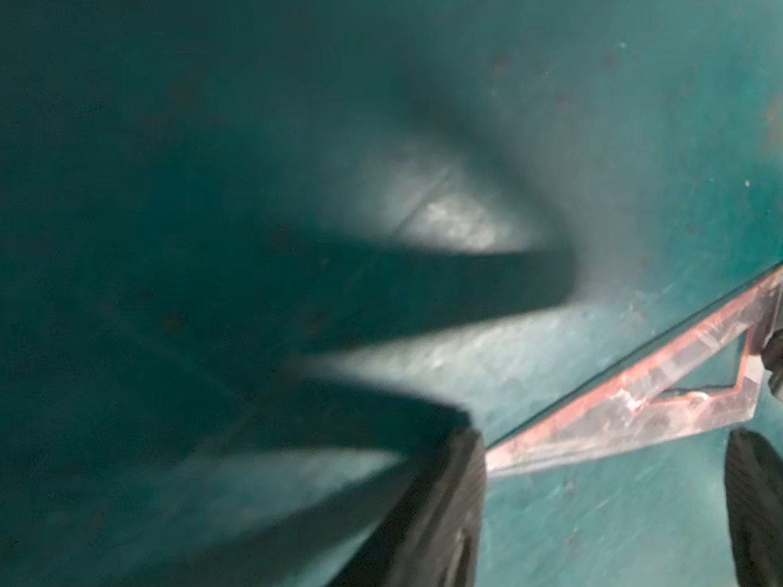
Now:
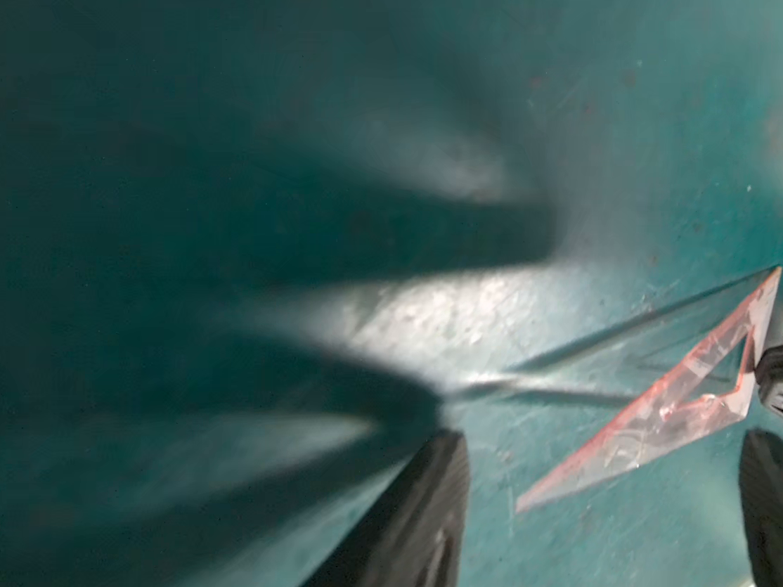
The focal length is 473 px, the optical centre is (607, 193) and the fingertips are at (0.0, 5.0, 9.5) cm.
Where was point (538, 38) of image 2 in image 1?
[499, 13]
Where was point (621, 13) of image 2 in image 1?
out of view
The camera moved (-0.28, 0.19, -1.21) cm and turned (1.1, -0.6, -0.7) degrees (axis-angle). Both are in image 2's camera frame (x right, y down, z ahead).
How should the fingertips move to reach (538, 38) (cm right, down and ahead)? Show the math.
Match in image 1: (499, 13)
Lens distortion: small
Without the rotation = (499, 13) rotated by (-1.1, 0.6, 0.7) degrees = (507, 22)
Shift in x = 507 - 538 = -31 px
Pixels from centre = 507 - 607 = -100 px
Depth = (focal length * move right - pixels from centre * move ahead) / shift = (473 * (-0.28) - (-100) * (-1.21)) / (-31) = (-132.44 - 121) / (-31) = -253.44 / (-31) = 8.2 cm
Right of the camera ≈ -1.2 cm
Down from the camera ≈ -2.5 cm
From the fingertips = (right, down, depth) - fingertips = (-1.2, -2.5, 8.2) - (0.0, 5.0, 9.5) = (-1.2, -7.5, -1.3) cm
Would closing now pinch that exact spot? no
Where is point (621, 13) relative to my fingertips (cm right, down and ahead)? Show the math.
Match in image 1: out of view, so can't triangulate
Estimated depth ≈ 8.9 cm
Right of the camera ≈ 0.3 cm
Down from the camera ≈ -3.2 cm
From the fingertips = (right, down, depth) - fingertips = (0.3, -3.2, 8.9) - (0.0, 5.0, 9.5) = (0.3, -8.2, -0.6) cm
Would closing now pinch that exact spot? no
